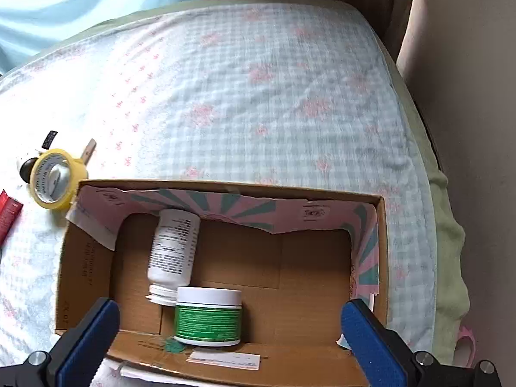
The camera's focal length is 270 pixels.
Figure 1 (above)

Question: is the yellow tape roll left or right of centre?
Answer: Left

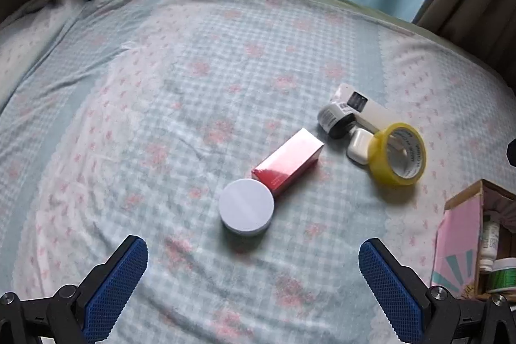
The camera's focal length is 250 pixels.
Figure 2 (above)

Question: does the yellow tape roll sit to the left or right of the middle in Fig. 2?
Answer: Right

